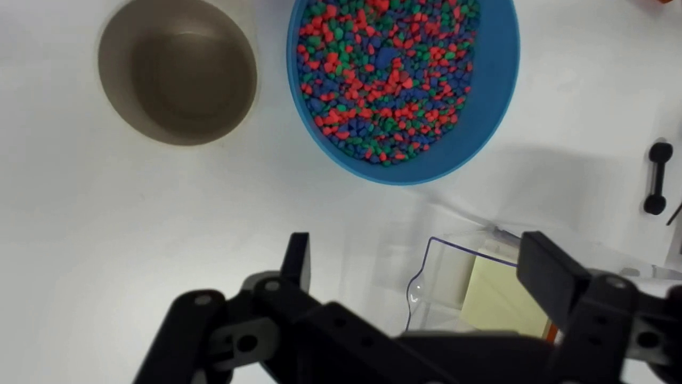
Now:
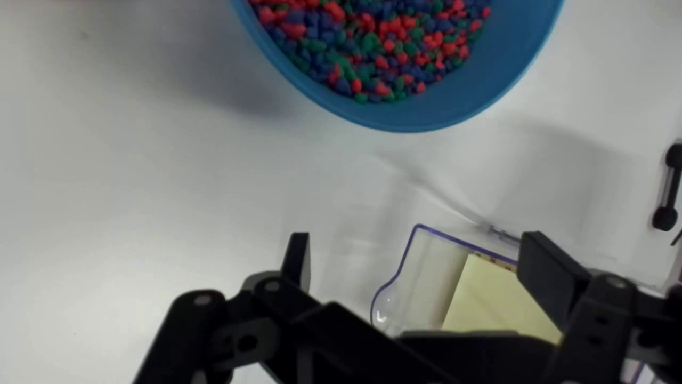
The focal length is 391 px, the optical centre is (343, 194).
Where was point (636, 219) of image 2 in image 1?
[627, 208]
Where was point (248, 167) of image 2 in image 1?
[317, 206]
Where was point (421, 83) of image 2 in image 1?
[425, 144]
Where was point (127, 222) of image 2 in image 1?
[249, 248]
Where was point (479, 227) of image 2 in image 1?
[487, 228]
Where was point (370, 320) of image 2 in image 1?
[409, 301]
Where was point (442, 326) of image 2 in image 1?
[462, 305]
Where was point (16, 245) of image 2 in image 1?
[190, 267]
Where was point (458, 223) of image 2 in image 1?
[469, 227]
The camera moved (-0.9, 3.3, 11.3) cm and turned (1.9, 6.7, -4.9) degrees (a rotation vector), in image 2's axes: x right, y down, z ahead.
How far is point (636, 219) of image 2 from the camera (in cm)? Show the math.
Same point in image 1: (627, 208)
Lens distortion: small
With the camera's turn undone = (627, 208) rotated by (-1.9, -6.7, 4.9) degrees = (560, 240)
Parallax in x = 560 − 636 = -76 px
Pixels from centre = 560 − 343 = 217 px
Depth = (focal length × move right − pixels from centre × move ahead) / parallax = (391 × (-0.9) − 217 × 11.3) / (-76) = (-351.9 − 2452.1) / (-76) = -2804 / (-76) = 36.9 cm
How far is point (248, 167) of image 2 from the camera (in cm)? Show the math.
Same point in image 1: (317, 206)
Lens distortion: small
With the camera's turn undone = (317, 206) rotated by (-1.9, -6.7, 4.9) degrees = (269, 215)
Parallax in y = 215 − 167 = 48 px
Pixels from centre = 215 − 194 = 21 px
Depth = (focal length × move down − pixels from centre × move ahead) / parallax = (391 × 3.3 − 21 × 11.3) / 48 = (1290.3 − 237.3) / 48 = 1053 / 48 = 21.9 cm
